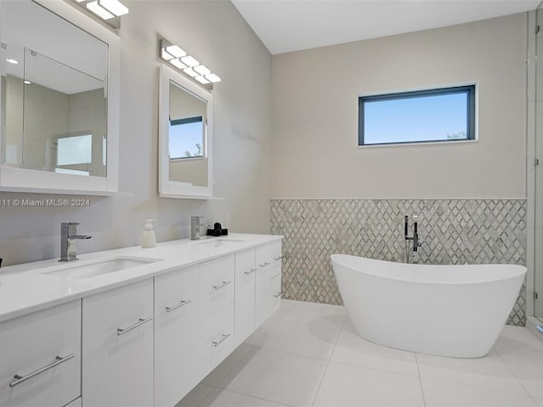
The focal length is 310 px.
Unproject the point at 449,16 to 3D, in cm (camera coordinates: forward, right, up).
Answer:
(318, 185, 194)

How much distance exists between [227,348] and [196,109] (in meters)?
1.75

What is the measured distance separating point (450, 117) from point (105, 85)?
3484 millimetres

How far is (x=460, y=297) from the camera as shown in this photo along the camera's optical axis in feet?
7.74

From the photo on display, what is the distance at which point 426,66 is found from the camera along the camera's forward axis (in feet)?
11.2

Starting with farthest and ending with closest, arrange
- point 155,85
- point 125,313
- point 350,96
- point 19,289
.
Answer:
point 350,96
point 155,85
point 125,313
point 19,289

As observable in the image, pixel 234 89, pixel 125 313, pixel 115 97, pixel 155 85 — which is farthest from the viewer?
pixel 234 89

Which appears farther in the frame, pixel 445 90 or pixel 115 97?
pixel 445 90

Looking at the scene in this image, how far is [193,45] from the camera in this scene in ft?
7.97

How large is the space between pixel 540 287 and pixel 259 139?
3139 mm

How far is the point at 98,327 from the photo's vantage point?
3.17 feet

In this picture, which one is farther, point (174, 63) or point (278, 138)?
point (278, 138)

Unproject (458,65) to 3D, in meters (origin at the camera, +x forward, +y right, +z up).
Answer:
(3.32, 2.03, 1.50)

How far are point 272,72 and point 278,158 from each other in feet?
3.75

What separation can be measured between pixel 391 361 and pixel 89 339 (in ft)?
7.24

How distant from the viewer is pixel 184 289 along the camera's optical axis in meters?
1.37

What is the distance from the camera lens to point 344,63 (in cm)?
372

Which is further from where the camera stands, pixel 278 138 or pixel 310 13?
pixel 278 138

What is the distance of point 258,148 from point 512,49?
285 cm

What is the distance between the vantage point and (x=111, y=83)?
5.45 ft

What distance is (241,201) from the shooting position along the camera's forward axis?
127 inches

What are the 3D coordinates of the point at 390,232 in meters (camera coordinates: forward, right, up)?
(3.49, 1.36, -0.33)

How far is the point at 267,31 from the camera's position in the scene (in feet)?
11.4
